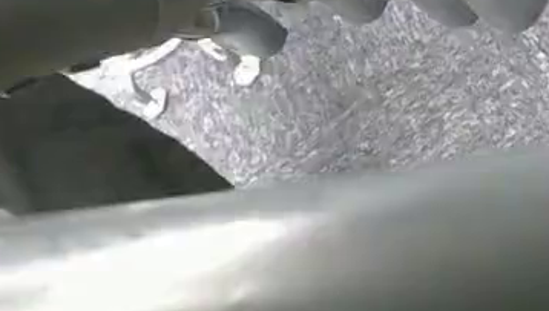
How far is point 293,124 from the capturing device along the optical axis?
39.2 cm

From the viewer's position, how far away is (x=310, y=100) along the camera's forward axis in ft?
1.28

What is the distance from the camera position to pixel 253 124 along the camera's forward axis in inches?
16.02

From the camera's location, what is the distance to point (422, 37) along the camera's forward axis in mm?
363

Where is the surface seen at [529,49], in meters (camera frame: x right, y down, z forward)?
(0.129, -0.054, 0.328)

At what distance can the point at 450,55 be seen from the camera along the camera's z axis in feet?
1.15

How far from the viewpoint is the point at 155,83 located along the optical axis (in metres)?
0.47

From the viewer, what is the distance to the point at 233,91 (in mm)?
423

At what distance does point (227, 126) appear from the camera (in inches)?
16.47

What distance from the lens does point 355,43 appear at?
1.266ft
